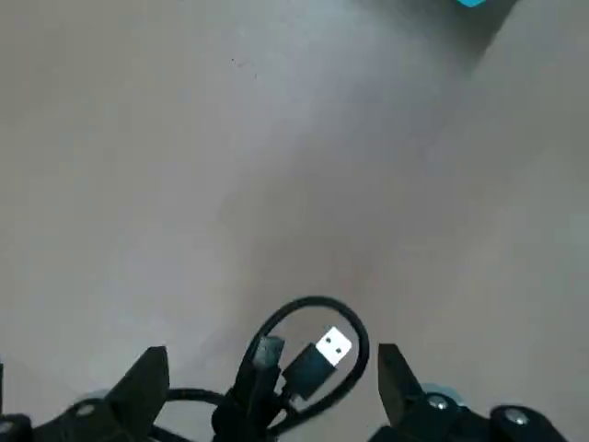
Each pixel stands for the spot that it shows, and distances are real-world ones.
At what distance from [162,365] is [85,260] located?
336 mm

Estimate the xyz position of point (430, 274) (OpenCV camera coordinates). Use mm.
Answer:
(153, 59, 404)

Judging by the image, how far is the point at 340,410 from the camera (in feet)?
1.425

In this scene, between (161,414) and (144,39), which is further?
(161,414)

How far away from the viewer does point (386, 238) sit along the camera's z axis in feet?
1.308

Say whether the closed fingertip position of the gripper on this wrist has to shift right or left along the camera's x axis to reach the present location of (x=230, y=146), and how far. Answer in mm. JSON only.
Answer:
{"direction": "left", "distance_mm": 62}

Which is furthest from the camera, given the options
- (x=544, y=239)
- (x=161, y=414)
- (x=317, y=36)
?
(x=161, y=414)

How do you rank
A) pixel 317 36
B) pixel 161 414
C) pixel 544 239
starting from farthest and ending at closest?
pixel 161 414 > pixel 544 239 > pixel 317 36

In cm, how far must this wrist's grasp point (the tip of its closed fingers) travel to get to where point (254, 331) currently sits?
27.6

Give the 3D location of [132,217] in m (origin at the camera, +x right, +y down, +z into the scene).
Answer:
(-0.184, -0.005, 0.401)

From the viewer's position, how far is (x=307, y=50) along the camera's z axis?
0.368m

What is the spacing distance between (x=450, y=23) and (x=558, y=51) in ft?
0.374

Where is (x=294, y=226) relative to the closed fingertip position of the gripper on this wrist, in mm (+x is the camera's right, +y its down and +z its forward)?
(7, -50, 243)

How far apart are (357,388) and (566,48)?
0.433 meters

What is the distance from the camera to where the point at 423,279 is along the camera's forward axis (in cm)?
40.5

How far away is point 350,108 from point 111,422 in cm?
34.8

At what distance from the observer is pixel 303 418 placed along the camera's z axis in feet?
1.215

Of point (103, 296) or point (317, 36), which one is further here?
point (103, 296)

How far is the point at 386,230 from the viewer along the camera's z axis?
1.303ft

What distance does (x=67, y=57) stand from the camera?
37.4 centimetres

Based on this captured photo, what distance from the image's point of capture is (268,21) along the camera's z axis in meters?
0.365

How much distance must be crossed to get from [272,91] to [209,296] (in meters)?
0.241

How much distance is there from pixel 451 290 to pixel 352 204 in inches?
5.99

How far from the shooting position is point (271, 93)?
376 mm

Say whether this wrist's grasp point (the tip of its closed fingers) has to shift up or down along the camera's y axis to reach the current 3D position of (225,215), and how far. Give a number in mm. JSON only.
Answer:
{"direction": "up", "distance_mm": 63}

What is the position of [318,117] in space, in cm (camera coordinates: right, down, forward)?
(2.5, -11.2, 37.9)
